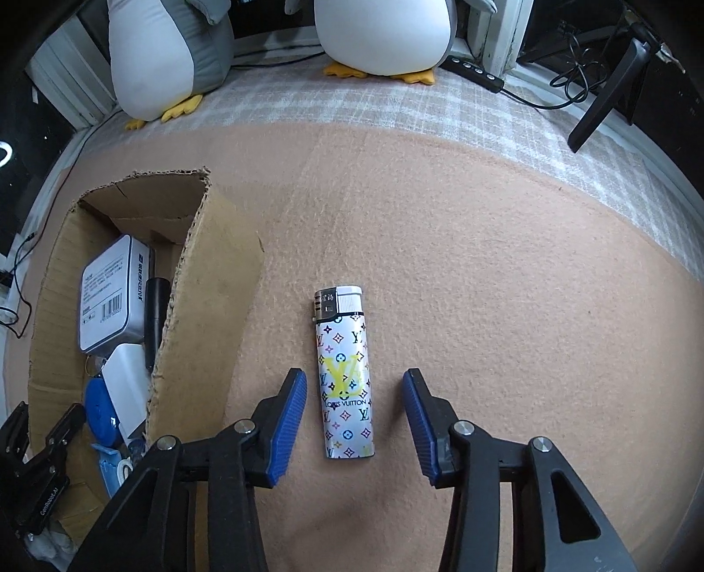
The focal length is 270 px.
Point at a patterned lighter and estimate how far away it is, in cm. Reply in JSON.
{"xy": [341, 328], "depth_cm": 12.4}
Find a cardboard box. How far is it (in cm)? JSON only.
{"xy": [209, 251], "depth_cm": 8.7}
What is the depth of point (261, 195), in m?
0.16
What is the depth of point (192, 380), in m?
0.09
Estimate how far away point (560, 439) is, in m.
0.11
